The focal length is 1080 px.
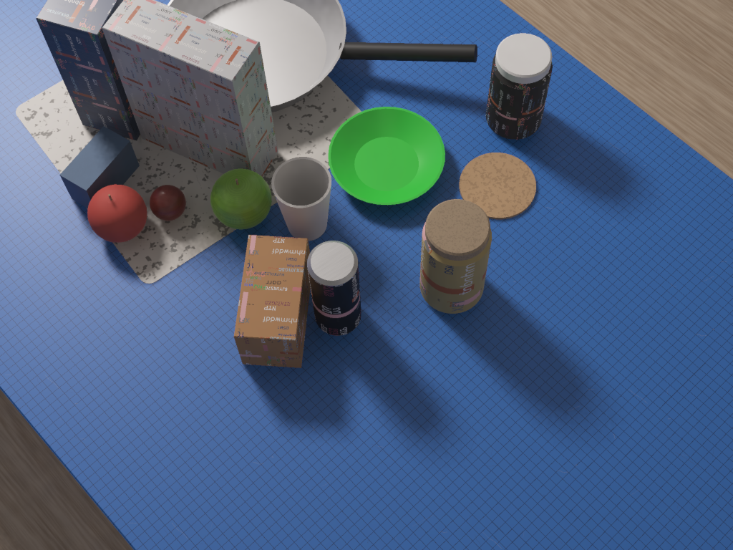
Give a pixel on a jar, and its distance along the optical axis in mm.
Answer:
[519,86], 1244 mm

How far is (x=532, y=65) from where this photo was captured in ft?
4.05

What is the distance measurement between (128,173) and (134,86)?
12.3 cm

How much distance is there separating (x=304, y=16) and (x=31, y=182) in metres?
0.41

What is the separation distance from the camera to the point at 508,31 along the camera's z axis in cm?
141.9

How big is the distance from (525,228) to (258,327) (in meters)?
0.35

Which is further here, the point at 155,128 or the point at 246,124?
the point at 155,128

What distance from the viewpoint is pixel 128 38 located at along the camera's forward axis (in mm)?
1158

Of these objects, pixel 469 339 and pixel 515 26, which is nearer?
pixel 469 339

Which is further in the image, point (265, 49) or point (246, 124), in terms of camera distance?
point (265, 49)

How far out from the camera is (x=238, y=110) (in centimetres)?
117.6

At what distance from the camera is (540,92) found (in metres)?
1.26

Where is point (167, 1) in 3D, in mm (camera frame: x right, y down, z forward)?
(-267, -368, 1456)

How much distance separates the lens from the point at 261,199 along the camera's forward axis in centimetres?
124.8

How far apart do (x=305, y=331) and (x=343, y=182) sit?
19.0cm

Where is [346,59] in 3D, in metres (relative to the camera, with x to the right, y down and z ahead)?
(-0.025, -0.272, 1.364)

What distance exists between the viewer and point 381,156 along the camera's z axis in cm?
132.9

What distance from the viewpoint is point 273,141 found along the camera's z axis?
1311 millimetres
